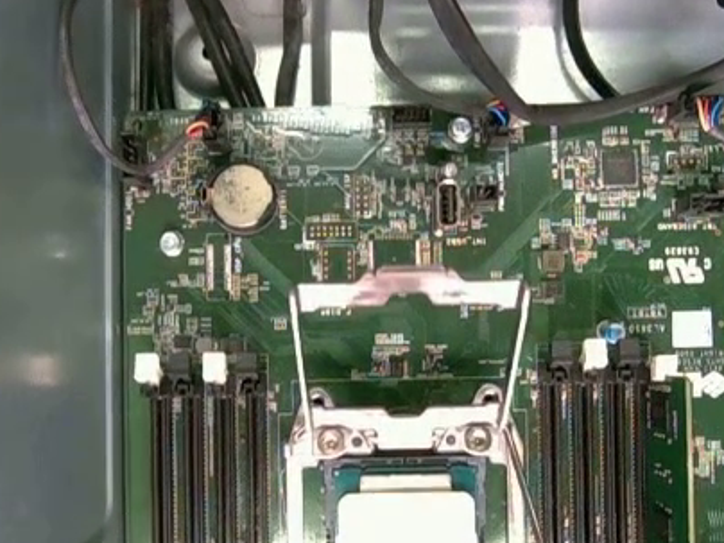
- Distance of the cpu cover at x=411, y=280 from the lens in centimeters? Tell me briefly.
- The cpu cover at x=411, y=280 has a depth from the camera of 22.9 centimeters.
- Report the depth value at the spot at x=181, y=425. [centimeters] Tell me briefly.
- Along the camera's viewing axis, the spot at x=181, y=425 is 22.3 centimeters out.
- In the actual world, the spot at x=698, y=450 is how far from the cpu cover at x=411, y=280 in centimeters? Tell me briefly.
- distance from the spot at x=698, y=450 to the cpu cover at x=411, y=280 is roughly 10.9 centimeters
- Estimate how far from the lens the spot at x=379, y=484 is. [centimeters] Tell me briefly.
- The spot at x=379, y=484 is at a depth of 21.7 centimeters.
- How much is the distance from the spot at x=379, y=484 to the spot at x=515, y=436 in centimeters? Tell me briefly.
- The 3D distance between the spot at x=379, y=484 and the spot at x=515, y=436 comes to 4.6 centimeters.
